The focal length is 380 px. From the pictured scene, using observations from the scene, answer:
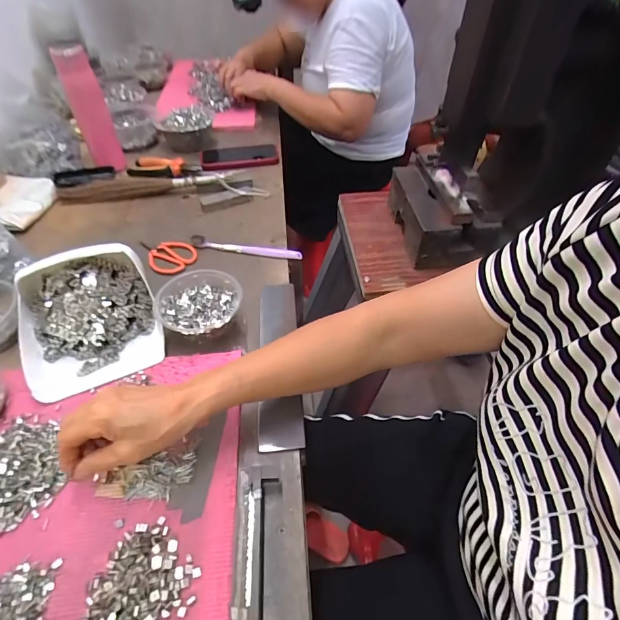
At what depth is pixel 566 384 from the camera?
0.257 metres

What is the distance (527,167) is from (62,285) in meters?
0.673

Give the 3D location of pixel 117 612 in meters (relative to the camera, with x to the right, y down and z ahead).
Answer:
(-0.149, 0.235, 0.295)

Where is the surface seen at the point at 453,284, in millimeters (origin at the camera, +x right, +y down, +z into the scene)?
(135, -24, 359)

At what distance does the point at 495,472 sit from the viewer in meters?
0.314

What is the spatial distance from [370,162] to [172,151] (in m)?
0.595

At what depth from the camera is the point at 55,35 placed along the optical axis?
102.0 cm

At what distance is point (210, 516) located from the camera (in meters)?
0.349

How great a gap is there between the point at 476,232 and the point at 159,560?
586 mm

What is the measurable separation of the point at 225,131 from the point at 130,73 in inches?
21.04

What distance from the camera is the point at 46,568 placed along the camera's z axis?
12.56 inches

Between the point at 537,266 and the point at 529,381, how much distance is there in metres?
0.086

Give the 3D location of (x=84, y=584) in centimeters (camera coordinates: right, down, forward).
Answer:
(-18.6, 22.6, 31.3)

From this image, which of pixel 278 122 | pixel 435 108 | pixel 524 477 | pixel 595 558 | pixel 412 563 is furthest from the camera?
pixel 435 108

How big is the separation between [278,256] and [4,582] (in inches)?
18.72

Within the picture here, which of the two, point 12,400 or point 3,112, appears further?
point 3,112

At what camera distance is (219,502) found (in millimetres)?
358

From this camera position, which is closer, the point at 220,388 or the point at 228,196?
the point at 220,388

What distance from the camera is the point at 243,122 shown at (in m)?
0.966

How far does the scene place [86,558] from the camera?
0.327 meters

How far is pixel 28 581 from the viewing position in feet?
1.015

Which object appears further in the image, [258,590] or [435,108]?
[435,108]

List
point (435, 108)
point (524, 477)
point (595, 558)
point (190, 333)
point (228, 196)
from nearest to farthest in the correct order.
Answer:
1. point (595, 558)
2. point (524, 477)
3. point (190, 333)
4. point (228, 196)
5. point (435, 108)
